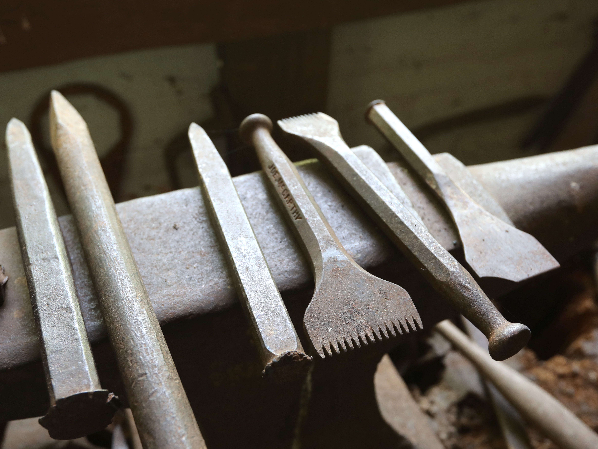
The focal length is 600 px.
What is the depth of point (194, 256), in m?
0.370
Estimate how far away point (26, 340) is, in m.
0.340
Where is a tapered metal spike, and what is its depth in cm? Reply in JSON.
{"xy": [54, 299], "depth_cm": 32.4}
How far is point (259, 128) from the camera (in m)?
0.419
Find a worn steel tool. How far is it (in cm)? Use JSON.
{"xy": [132, 317], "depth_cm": 31.3}
